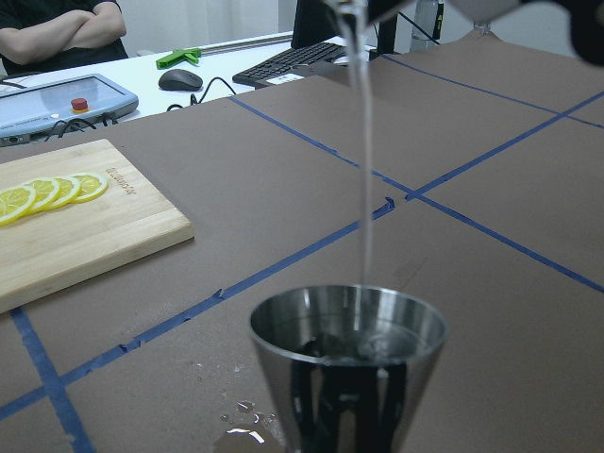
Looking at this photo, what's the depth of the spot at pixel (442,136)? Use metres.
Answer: ~0.644 metres
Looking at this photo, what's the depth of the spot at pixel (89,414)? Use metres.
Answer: ~0.279 metres
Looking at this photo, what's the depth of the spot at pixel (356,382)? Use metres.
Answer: ~0.089 metres
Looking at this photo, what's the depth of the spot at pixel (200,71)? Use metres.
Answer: ~1.184 metres
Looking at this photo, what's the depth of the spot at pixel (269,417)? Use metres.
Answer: ~0.281 metres
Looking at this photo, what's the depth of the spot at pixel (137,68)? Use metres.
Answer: ~1.192 metres
